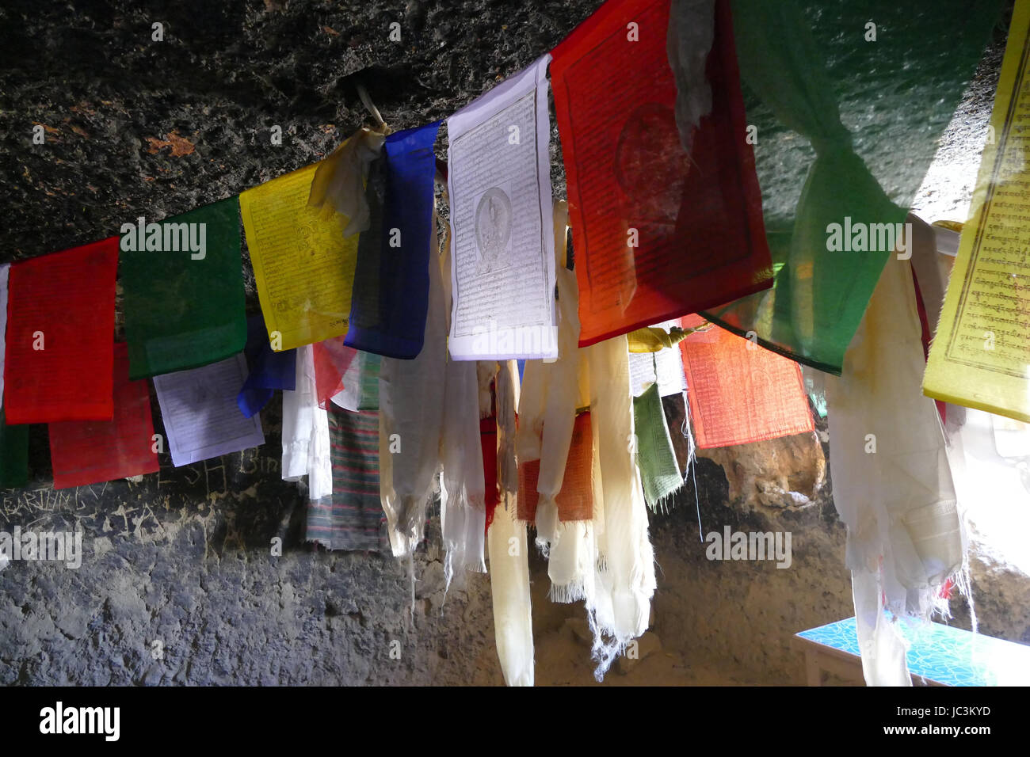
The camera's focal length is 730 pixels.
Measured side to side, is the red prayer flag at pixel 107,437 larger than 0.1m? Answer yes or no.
Yes
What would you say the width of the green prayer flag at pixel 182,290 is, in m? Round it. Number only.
0.19
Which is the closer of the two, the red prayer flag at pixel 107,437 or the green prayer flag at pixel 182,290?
green prayer flag
